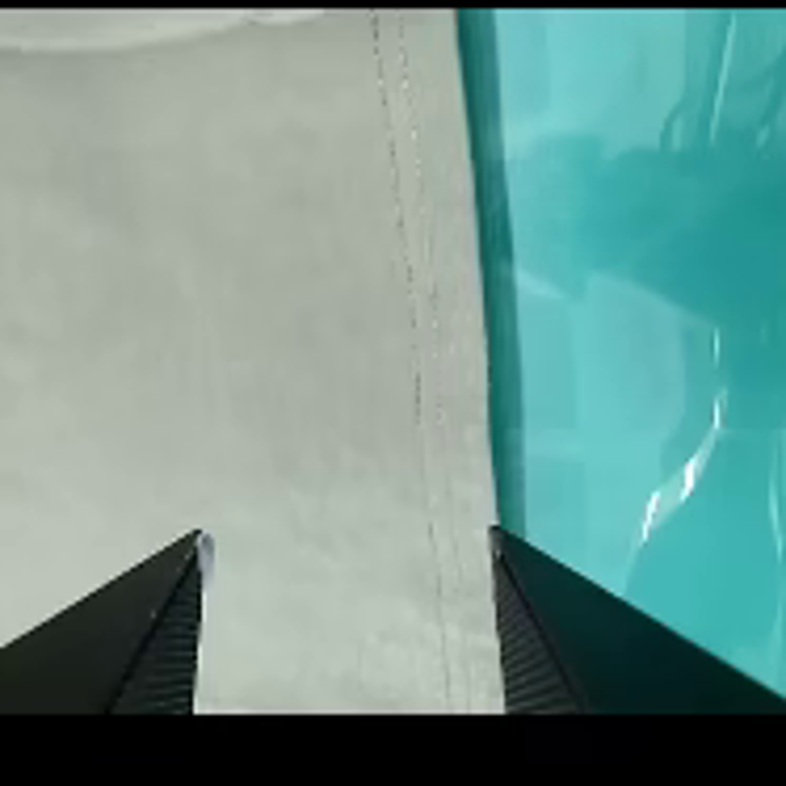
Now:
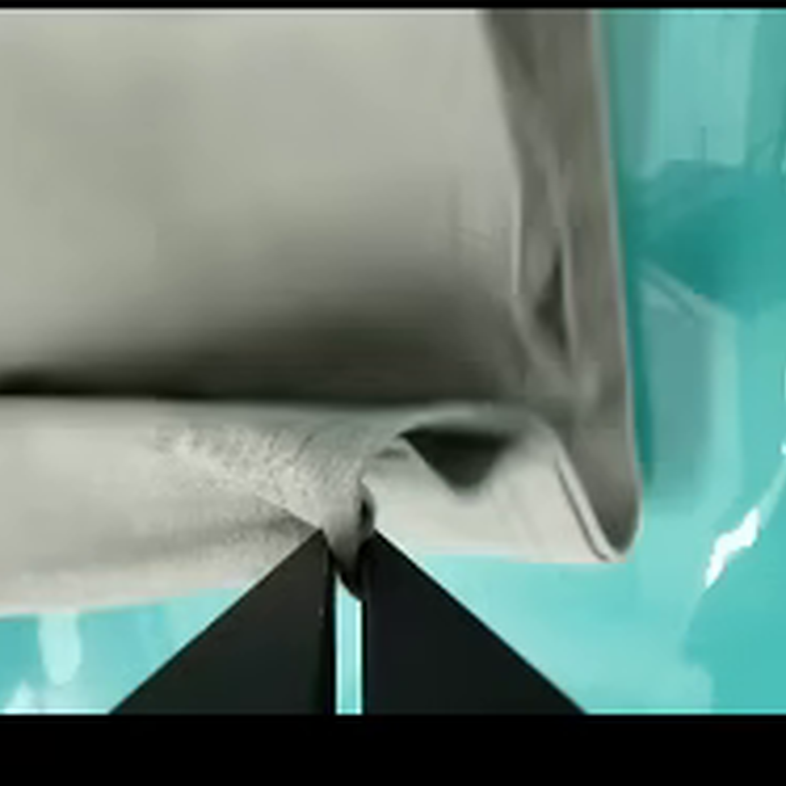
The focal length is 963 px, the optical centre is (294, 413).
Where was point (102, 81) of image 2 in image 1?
out of view
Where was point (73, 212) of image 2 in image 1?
out of view
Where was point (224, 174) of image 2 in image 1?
out of view
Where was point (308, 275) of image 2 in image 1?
out of view
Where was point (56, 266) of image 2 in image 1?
out of view
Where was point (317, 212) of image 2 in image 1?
out of view
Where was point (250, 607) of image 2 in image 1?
on the gripper
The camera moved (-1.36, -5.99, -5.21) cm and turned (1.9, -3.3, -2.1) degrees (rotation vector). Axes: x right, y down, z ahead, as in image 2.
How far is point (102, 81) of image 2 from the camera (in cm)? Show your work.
Same point in image 1: out of view, so can't triangulate
Depth ~ 23.3 cm
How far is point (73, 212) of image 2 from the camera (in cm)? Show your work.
Same point in image 1: out of view, so can't triangulate
Depth ~ 24.6 cm
